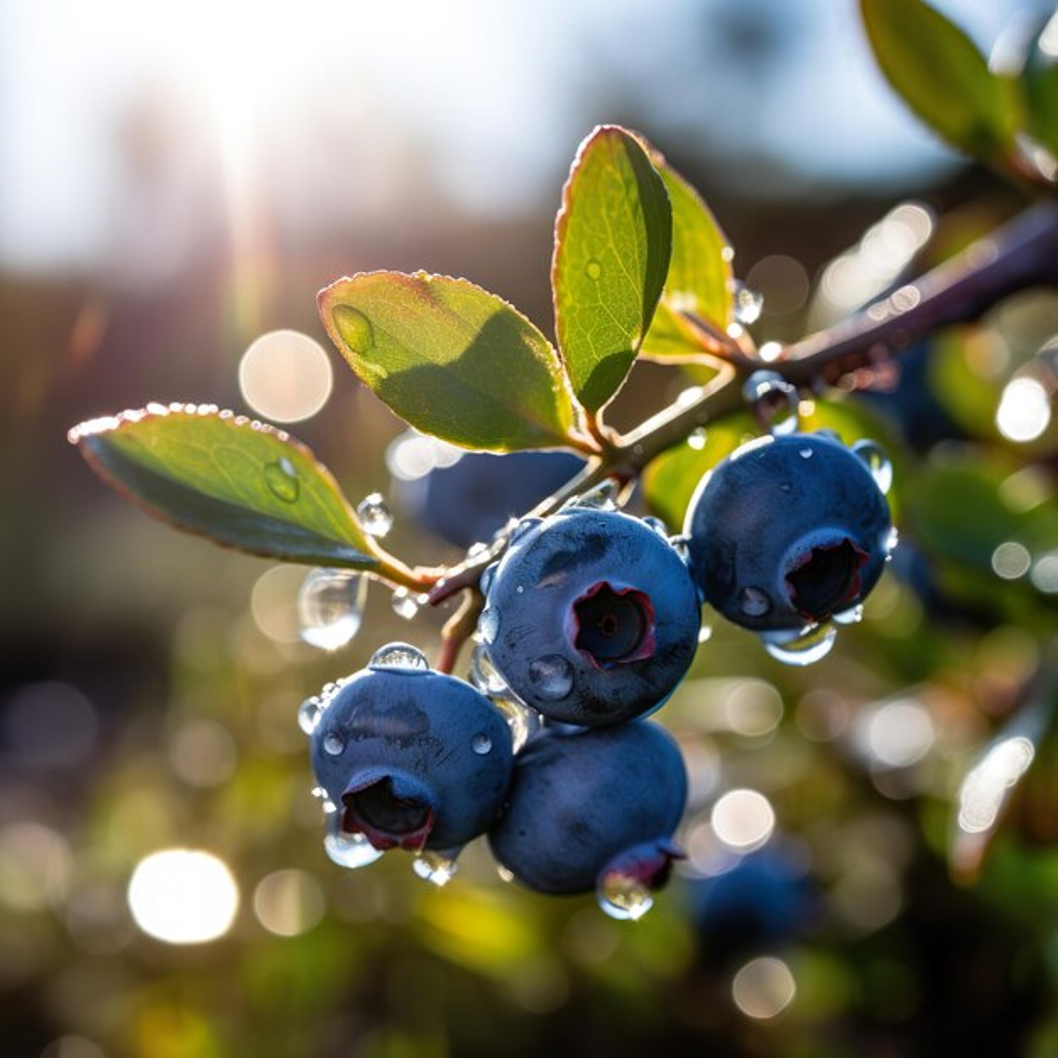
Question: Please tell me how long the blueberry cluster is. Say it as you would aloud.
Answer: Four centimetres

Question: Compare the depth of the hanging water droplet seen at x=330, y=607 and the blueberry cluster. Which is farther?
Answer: The hanging water droplet

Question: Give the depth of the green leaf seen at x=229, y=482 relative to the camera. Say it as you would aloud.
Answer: Twelve centimetres

